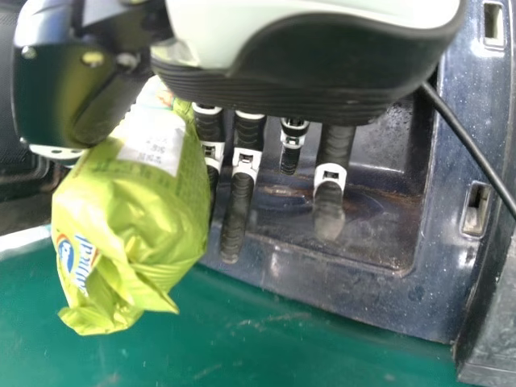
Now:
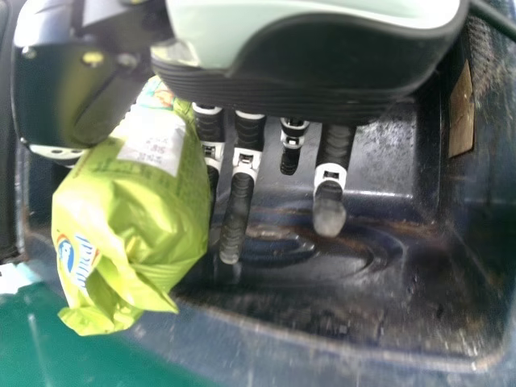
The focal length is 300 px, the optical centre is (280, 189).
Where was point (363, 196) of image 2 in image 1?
[363, 168]
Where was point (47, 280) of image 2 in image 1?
hidden
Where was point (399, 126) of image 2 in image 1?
[398, 112]
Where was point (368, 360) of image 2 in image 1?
[332, 262]
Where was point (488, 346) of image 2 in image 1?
[403, 262]
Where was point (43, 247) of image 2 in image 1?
hidden
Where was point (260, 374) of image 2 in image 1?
[269, 271]
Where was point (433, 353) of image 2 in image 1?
[369, 262]
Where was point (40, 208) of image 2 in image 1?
hidden
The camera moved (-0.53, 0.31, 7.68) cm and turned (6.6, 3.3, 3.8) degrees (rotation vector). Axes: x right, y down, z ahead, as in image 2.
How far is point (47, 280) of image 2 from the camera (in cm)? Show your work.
In image 1: hidden, so can't triangulate
Depth by eye ≈ 16.7 cm
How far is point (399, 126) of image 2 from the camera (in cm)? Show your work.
In image 1: (398, 112)
Lens distortion: too large to triangulate
Depth by eye ≈ 33.9 cm
